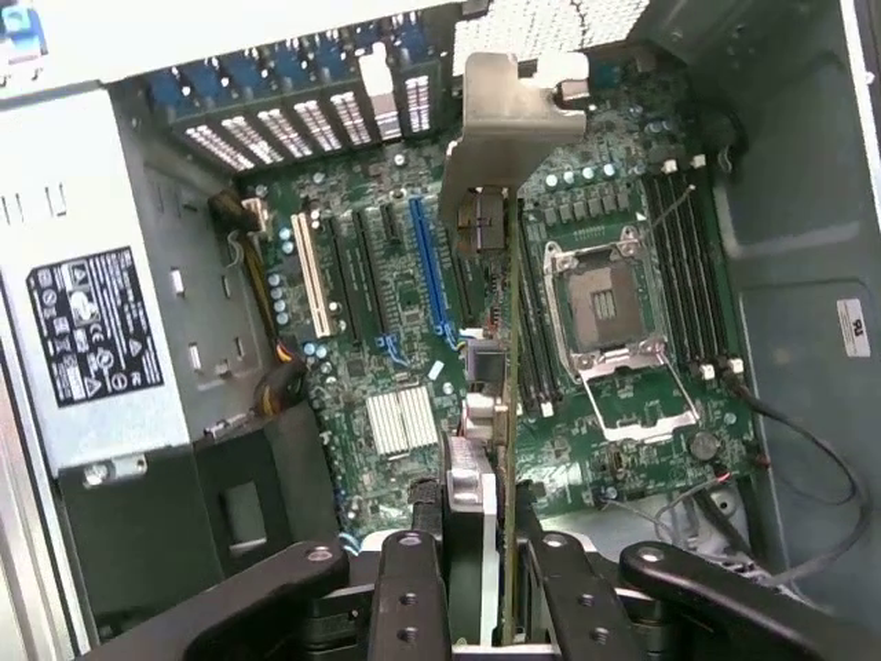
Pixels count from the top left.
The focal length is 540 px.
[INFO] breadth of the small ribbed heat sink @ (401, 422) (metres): 0.044
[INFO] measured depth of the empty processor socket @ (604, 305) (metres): 0.385
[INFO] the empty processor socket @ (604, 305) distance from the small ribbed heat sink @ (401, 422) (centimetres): 16.7
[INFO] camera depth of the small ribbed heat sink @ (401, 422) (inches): 15.2
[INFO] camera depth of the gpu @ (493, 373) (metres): 0.137
